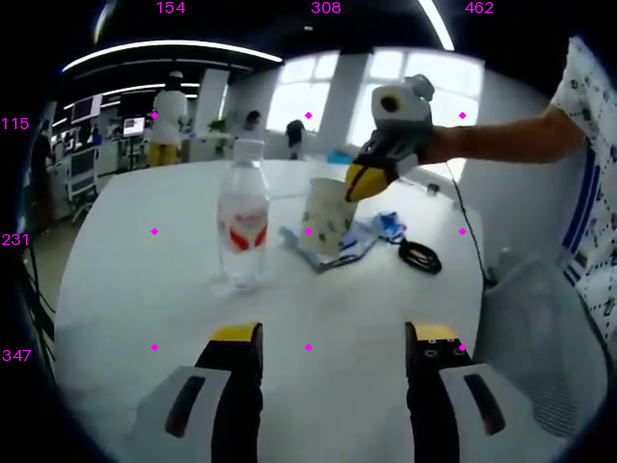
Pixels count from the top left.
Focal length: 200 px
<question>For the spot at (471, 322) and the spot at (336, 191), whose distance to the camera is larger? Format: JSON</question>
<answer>{"value": "spot at (471, 322)"}</answer>
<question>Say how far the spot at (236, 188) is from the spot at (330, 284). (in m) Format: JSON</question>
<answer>{"value_m": 0.187}</answer>
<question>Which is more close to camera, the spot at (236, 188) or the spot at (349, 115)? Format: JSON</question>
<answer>{"value": "spot at (236, 188)"}</answer>
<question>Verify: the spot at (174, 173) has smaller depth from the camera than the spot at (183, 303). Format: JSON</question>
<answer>{"value": false}</answer>
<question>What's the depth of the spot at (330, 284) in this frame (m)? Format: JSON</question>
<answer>{"value_m": 0.296}</answer>
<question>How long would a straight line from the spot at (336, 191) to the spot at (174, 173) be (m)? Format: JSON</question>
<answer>{"value_m": 0.765}</answer>
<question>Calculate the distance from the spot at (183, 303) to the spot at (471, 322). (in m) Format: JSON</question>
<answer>{"value_m": 0.431}</answer>
